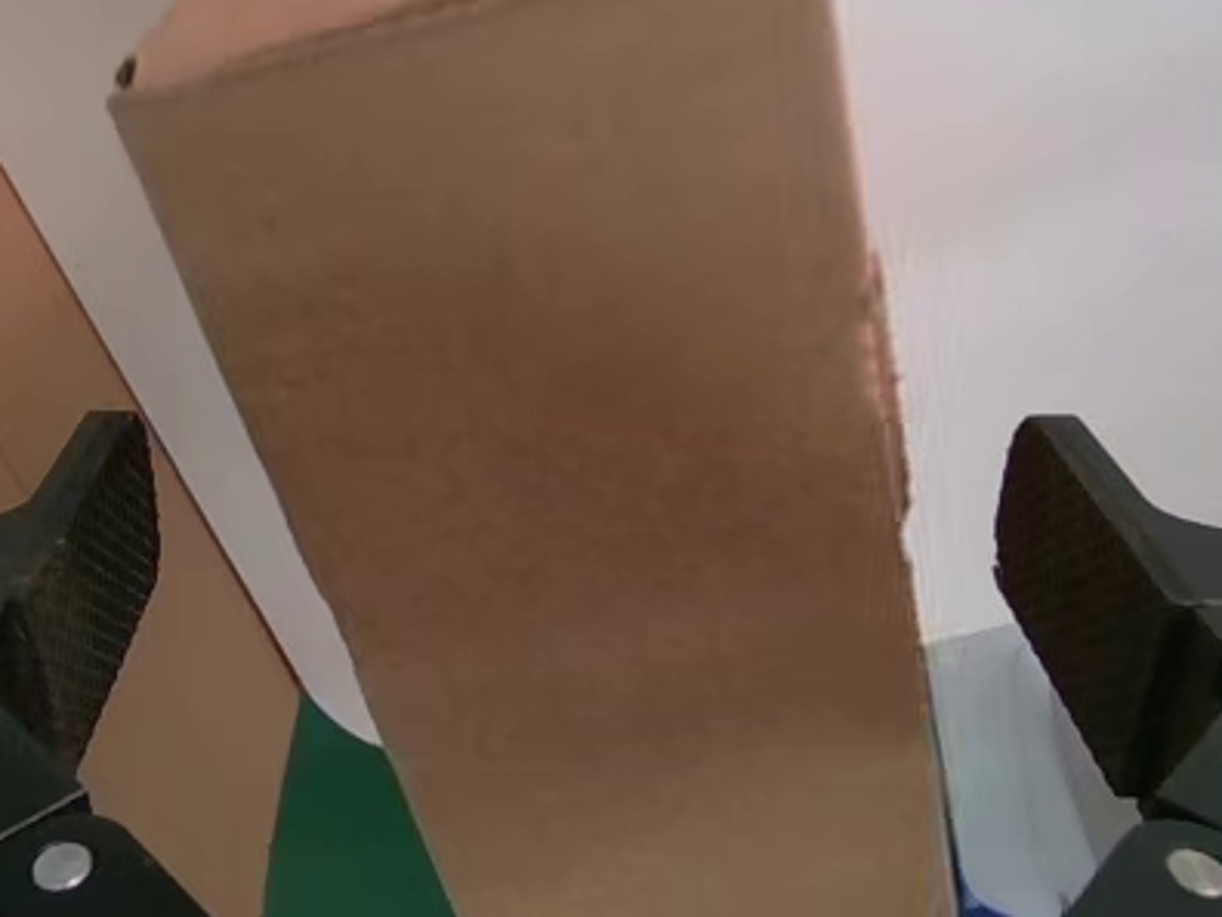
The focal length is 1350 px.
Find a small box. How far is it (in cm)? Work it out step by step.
Position in the image: (550, 409)
Opposite edges: (252, 434), (887, 320)
Size in the image = √((887 − 252)² + (434 − 320)²) = 645 px
Physical size ≈ 5.1 cm
Depth = focal length × physical size / size in the image = 1350 × 5.1 / 645 = 10.7 cm
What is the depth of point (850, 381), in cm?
10.5
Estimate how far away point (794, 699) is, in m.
0.12
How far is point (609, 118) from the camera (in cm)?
9.3
